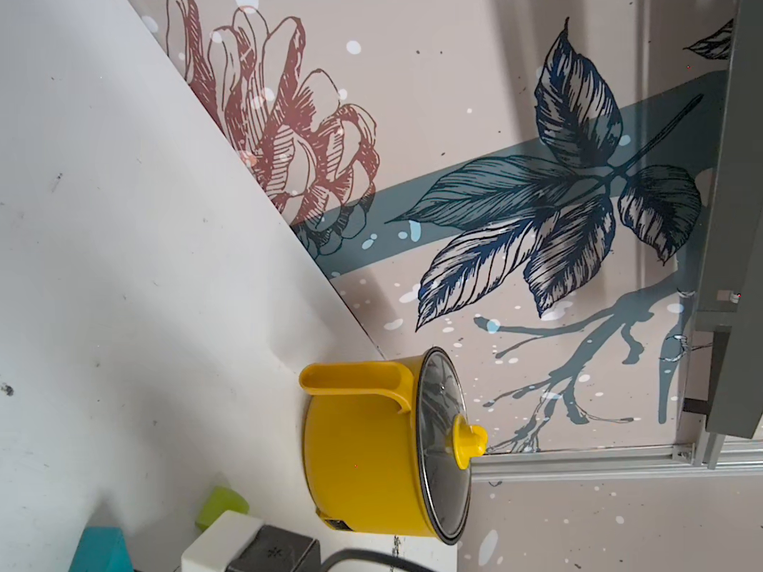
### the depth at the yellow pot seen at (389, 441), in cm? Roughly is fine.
41 cm

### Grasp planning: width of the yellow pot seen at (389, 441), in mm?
170 mm

